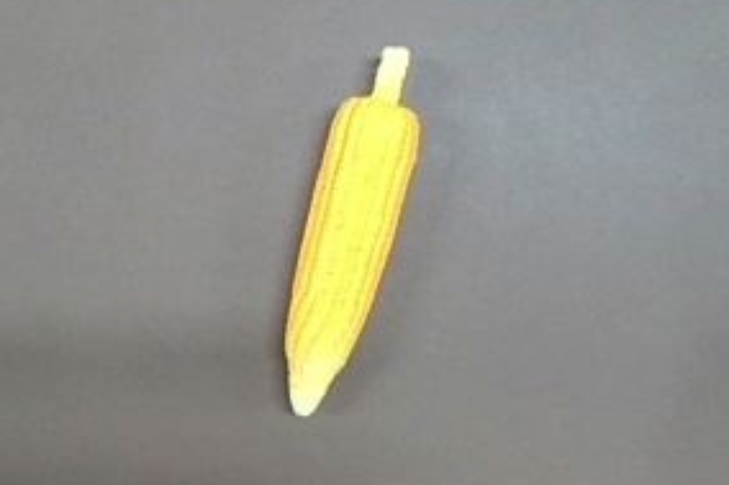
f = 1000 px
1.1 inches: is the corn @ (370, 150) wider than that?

yes

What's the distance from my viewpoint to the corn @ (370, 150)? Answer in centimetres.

~53.2 centimetres

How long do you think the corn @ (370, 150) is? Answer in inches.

~8.2 inches

